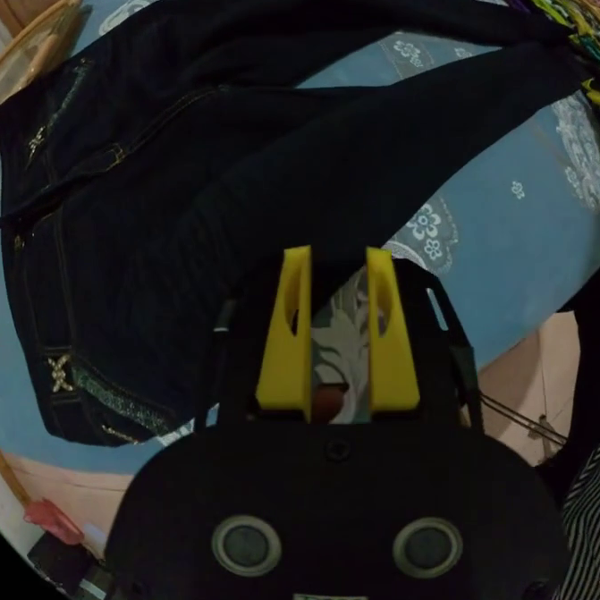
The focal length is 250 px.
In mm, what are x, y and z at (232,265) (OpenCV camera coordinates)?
(-60, -30, 219)

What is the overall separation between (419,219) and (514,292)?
174mm

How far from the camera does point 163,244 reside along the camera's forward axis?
0.216 metres

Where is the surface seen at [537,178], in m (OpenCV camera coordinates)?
(0.381, -0.184, 0.253)

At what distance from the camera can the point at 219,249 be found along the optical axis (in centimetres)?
21.6

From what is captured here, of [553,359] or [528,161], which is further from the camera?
[553,359]

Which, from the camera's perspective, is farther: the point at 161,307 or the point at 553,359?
the point at 553,359

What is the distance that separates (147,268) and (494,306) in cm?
39.2

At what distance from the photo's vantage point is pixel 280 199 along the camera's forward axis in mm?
215

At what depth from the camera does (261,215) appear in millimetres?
216

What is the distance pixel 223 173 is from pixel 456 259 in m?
0.272

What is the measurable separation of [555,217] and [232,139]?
0.493 metres

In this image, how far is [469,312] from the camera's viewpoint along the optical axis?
0.842ft

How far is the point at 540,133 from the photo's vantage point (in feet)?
0.821

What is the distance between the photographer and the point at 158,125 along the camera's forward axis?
216 millimetres

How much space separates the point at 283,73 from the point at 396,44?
0.703 feet

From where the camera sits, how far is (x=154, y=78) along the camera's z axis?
8.65 inches

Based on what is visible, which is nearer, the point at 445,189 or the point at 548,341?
the point at 445,189

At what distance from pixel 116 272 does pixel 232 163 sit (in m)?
0.158

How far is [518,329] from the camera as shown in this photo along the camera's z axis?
0.263m

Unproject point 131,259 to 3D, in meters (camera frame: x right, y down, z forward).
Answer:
(-0.164, -0.033, 0.215)
